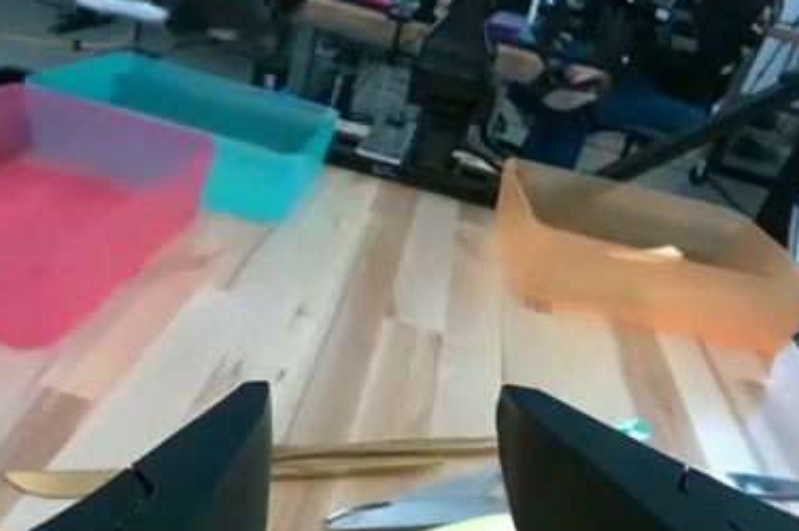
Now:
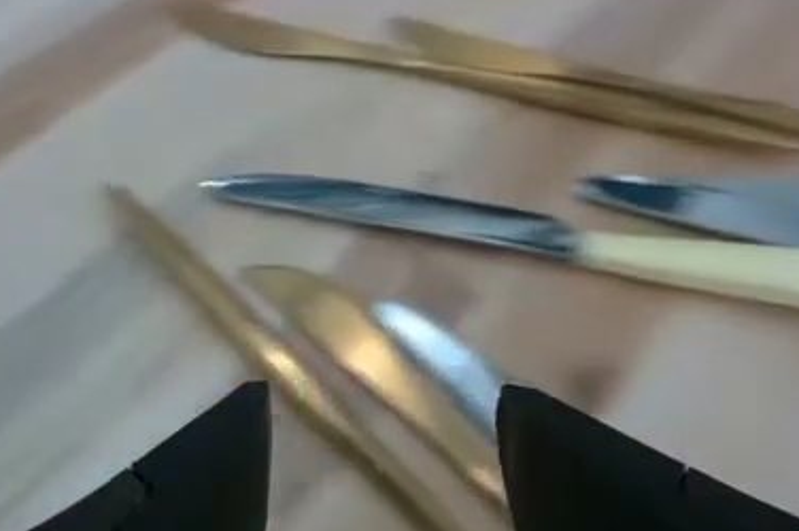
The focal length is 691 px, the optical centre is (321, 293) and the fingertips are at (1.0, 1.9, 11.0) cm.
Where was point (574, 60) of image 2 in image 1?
[289, 443]
